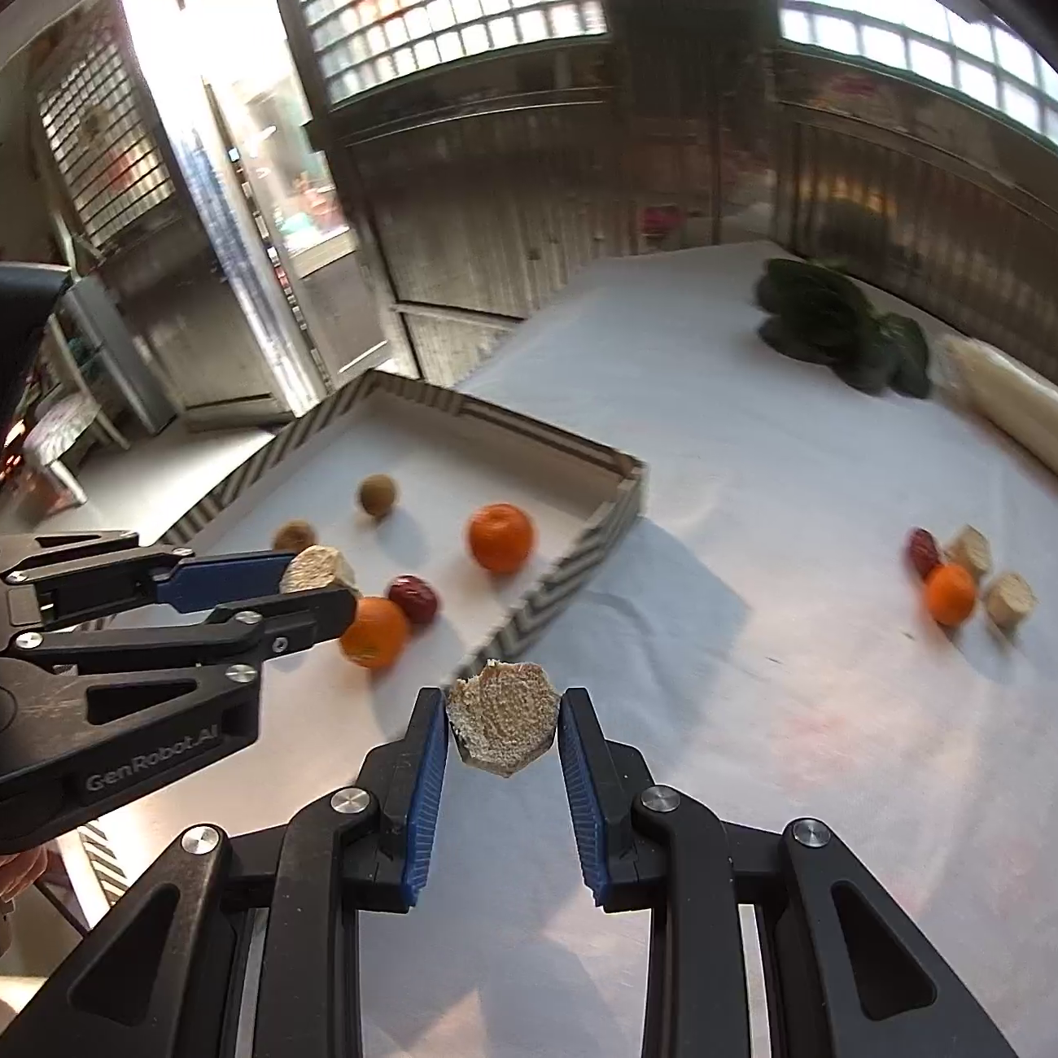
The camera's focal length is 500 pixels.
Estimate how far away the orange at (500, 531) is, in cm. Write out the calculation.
Real span ≈ 3.4 cm
Edges: (500, 503), (500, 574)
Span in the image = 574 − 503 = 71 px
Depth = focal length × real span / span in the image = 500 × 3.4 / 71 = 23.9 cm
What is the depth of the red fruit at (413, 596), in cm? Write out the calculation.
Real span ≈ 2.7 cm
Edges: (396, 578), (434, 619)
Span in the image = √((434 − 396)² + (619 − 578)²) = 56 px
Depth = focal length × real span / span in the image = 500 × 2.7 / 56 = 24.1 cm
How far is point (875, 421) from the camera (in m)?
0.272
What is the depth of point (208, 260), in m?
1.299
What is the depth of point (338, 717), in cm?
22.2
